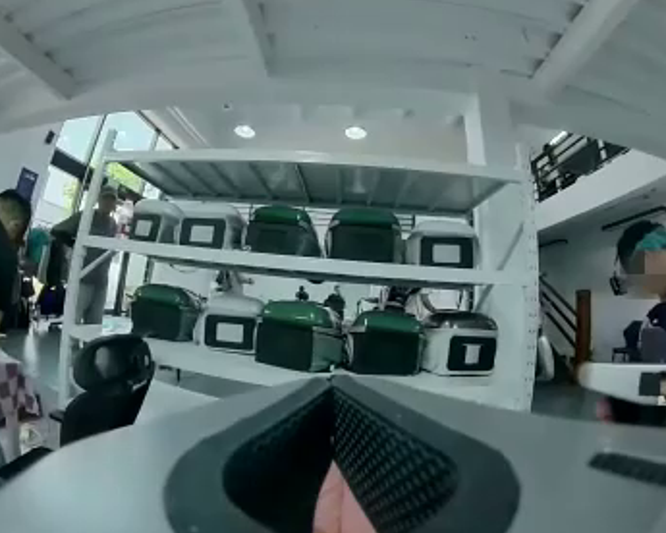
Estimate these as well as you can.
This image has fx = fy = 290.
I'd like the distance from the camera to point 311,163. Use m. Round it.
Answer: 1.10 meters
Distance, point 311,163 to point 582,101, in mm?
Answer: 2156 millimeters
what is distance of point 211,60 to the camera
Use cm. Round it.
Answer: 172 centimeters
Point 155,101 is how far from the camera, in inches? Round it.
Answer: 72 inches
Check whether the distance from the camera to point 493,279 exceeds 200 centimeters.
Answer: no
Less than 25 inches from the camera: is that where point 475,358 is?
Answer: no
